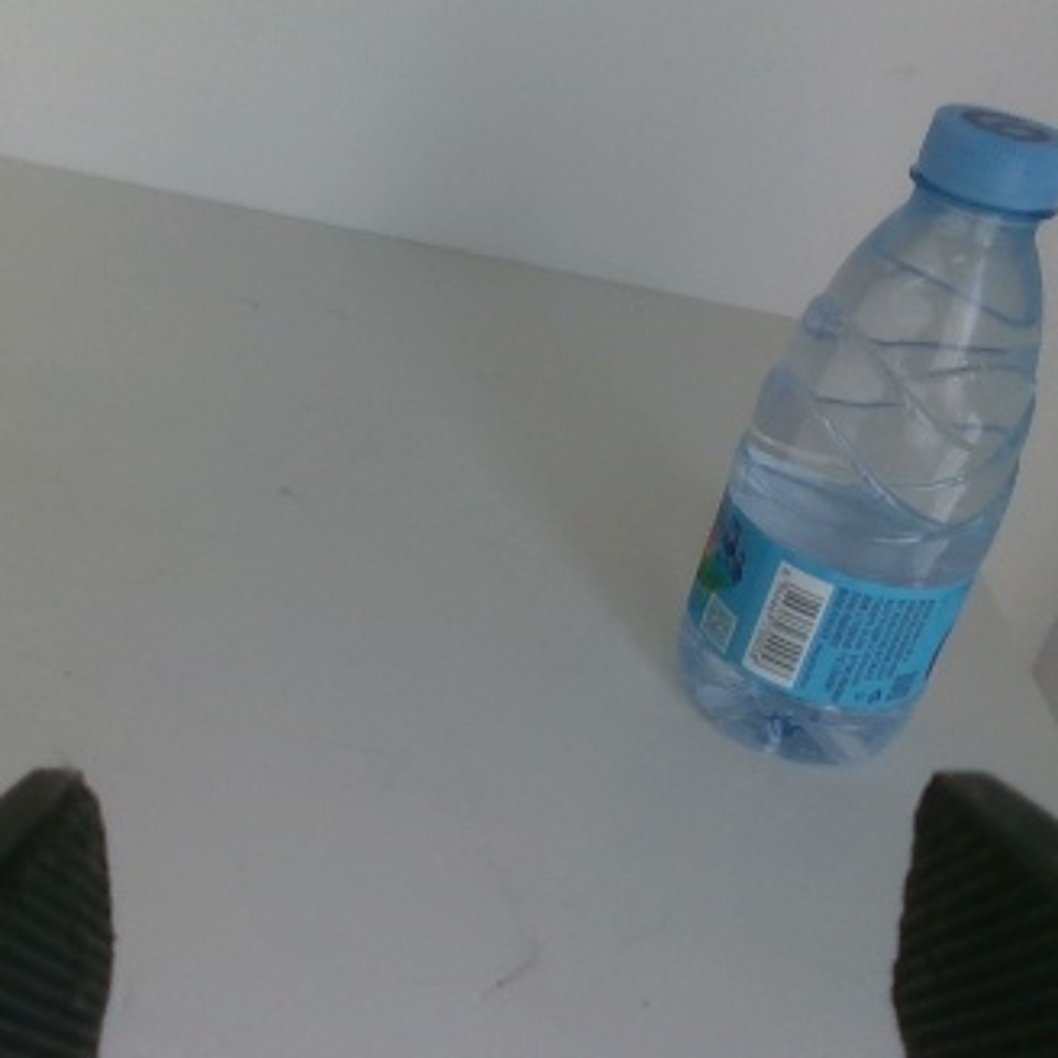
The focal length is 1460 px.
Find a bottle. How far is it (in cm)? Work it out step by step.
Location: (895, 411)
Endpoints: (761, 746), (1019, 119)
Apparent size = sqrt((1019 - 761)^2 + (746 - 119)^2) = 678 px
Real size ≈ 17.0 cm
Depth = focal length * real size / apparent size = 1460 * 17.0 / 678 = 36.6 cm
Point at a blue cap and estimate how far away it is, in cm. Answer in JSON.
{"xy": [995, 156], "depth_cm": 31.6}
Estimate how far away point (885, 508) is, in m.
0.349
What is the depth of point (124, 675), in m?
0.368
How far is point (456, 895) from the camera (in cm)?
33.0
